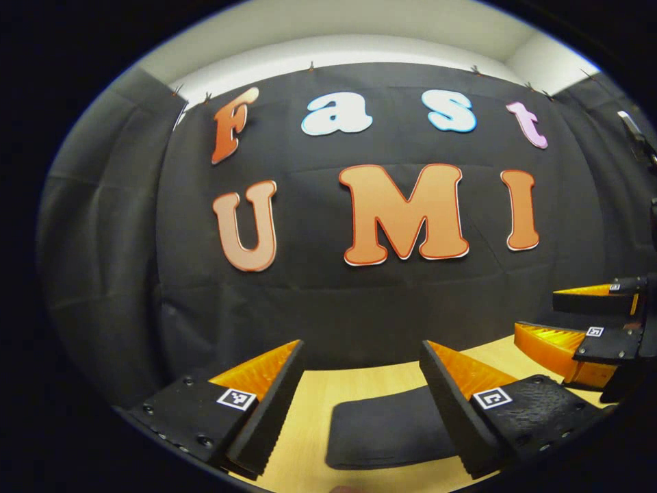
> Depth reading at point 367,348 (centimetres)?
Approx. 61.9 cm
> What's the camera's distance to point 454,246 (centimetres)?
Approx. 55.0 cm
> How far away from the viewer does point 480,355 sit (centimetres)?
Approx. 50.3 cm
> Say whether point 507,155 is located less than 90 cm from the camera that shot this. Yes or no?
Yes
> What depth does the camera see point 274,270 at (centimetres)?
Approx. 65.5 cm
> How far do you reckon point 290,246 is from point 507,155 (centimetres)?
Approx. 81.8 cm
